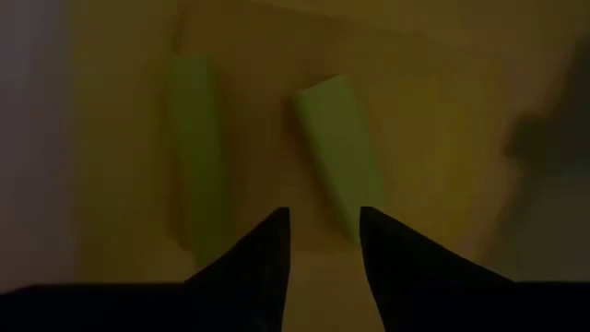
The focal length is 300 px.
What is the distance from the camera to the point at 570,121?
180 mm

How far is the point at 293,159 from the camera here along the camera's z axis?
139 millimetres

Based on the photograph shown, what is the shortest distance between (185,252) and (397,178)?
11.1 cm

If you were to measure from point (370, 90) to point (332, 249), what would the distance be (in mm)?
82

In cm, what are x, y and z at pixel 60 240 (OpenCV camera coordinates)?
(-9.6, 2.9, 12.0)

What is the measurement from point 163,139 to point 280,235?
7.1 cm

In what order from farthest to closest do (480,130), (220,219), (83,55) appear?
(480,130) → (220,219) → (83,55)

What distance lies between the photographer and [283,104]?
0.431ft

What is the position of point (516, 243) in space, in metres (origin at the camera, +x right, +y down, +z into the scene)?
(0.143, 0.048, 0.193)

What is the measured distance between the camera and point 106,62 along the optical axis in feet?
0.361

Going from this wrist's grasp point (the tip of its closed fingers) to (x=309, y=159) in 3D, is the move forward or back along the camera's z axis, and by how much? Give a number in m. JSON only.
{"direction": "forward", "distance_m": 0.031}

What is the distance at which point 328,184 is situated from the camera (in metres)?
0.144

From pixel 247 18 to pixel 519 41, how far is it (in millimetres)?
144

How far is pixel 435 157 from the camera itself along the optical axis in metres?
0.160

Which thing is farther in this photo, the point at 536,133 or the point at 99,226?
the point at 536,133

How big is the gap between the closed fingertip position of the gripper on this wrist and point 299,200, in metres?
0.036

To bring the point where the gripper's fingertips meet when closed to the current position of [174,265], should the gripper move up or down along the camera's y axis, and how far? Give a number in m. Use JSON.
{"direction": "down", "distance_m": 0.025}

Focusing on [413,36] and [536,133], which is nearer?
[413,36]

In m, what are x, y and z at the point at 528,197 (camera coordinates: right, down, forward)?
(0.146, 0.018, 0.186)

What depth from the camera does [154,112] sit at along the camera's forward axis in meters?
0.118

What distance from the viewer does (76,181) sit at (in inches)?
4.60

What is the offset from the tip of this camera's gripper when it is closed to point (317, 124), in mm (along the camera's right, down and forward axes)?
(-1, -39, 25)

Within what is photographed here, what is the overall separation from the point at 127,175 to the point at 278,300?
82 millimetres

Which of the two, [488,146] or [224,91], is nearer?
[224,91]

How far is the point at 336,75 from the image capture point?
0.135 m

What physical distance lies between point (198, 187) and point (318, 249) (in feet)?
0.223

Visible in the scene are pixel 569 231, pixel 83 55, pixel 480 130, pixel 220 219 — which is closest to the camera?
pixel 83 55
